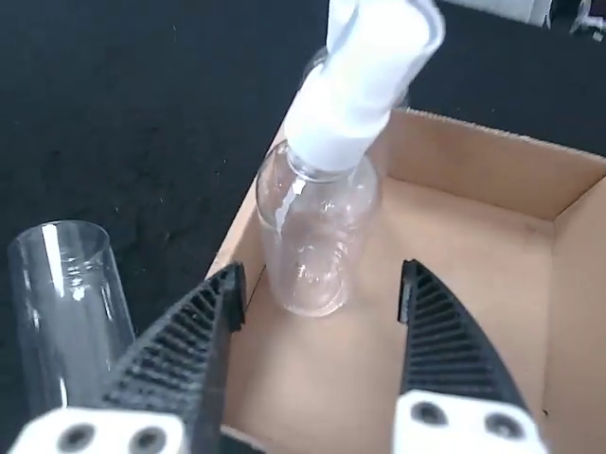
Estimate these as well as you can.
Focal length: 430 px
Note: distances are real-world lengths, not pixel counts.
From pixel (189, 159) to pixel (439, 79) it is 17 cm.
Along the camera's viewing axis, pixel (66, 214) is 24 cm out.
As far as I can tell, pixel (433, 238) is 22 cm from the camera.
distance from pixel (66, 214) to pixel (433, 238) is roughly 20 cm
The image puts pixel (439, 79) at a depth of 28 cm.
Comparing pixel (189, 159) with pixel (549, 353), the object at greater depth is pixel (189, 159).
From the lens, pixel (549, 105) is about 27 cm away.
